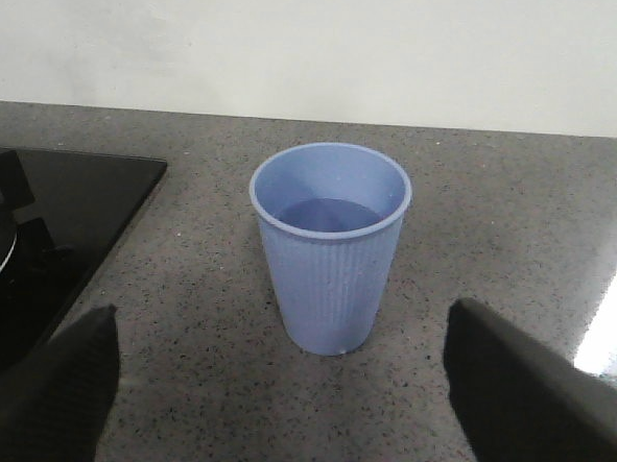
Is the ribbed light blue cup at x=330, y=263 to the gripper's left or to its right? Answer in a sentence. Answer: Relative to the end effector, the ribbed light blue cup at x=330, y=263 falls on the right.
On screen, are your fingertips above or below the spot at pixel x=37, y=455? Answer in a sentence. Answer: The fingertips appear above the spot at pixel x=37, y=455 in the photo.
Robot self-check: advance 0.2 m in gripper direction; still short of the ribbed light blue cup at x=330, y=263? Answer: no
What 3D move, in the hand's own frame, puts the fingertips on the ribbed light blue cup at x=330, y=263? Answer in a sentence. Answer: In the tool frame, the offset from the fingertips to the ribbed light blue cup at x=330, y=263 is 0.022 m to the right, 0.042 m down and 0.119 m forward.
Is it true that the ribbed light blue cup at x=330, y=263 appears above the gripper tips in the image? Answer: Yes.
